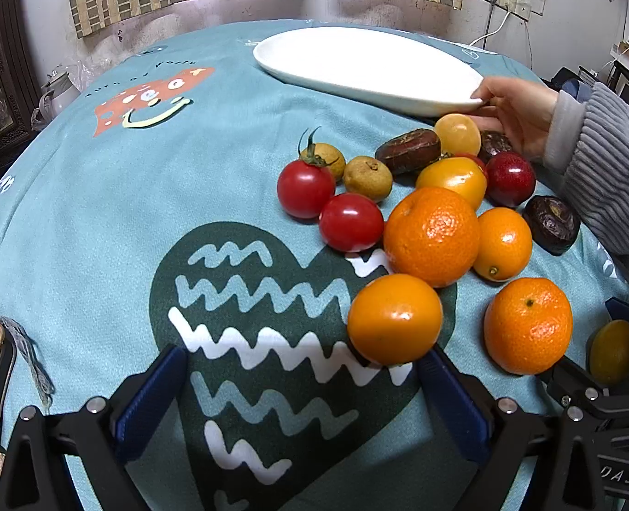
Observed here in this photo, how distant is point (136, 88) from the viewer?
0.842 feet

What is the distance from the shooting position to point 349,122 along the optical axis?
7.25 inches

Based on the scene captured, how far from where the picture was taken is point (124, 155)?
0.179m

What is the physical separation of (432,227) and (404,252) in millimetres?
15

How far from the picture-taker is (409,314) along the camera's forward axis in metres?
0.093

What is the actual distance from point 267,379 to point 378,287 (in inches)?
2.16

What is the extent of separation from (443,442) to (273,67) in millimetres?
277

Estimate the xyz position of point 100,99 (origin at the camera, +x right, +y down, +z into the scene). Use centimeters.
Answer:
(-27.7, -21.0, 25.2)

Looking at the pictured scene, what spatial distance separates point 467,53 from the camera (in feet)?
1.401

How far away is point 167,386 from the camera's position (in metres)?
0.087

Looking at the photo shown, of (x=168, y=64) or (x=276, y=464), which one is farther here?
(x=168, y=64)

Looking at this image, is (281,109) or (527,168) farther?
(281,109)

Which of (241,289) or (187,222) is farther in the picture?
(187,222)

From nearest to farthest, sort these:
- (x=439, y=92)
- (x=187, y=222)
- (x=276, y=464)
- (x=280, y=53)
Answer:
(x=276, y=464), (x=187, y=222), (x=439, y=92), (x=280, y=53)

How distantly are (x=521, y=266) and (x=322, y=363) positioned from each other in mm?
110

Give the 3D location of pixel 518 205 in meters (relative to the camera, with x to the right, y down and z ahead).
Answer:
(0.140, -0.035, 0.156)

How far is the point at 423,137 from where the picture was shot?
0.148m

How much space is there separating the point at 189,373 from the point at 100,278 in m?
0.078

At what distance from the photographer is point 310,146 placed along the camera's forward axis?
13.9 cm

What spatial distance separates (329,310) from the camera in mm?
120

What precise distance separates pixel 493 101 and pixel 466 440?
0.828 feet

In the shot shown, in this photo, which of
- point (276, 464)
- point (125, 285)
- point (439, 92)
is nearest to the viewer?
point (276, 464)

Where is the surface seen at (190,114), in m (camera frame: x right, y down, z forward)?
(-0.104, -0.121, 0.205)
